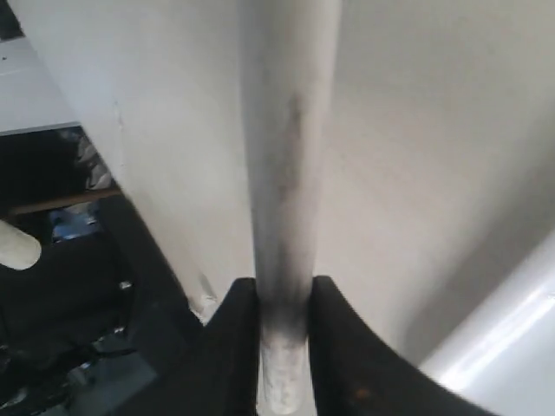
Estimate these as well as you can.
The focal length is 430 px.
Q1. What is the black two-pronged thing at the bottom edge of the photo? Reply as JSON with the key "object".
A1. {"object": "gripper fingers"}

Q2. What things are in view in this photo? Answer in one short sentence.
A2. There are pale rod-like objects, a pale flat surface, black gripper fingers and some dark clutter at the left.

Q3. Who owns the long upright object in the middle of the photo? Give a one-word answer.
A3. Unknown

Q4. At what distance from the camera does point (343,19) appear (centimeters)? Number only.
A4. 17.1

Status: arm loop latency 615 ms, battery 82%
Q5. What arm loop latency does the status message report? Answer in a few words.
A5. 615 ms

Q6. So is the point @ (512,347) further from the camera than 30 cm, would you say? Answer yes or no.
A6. no

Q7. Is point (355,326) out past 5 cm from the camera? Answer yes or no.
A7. yes

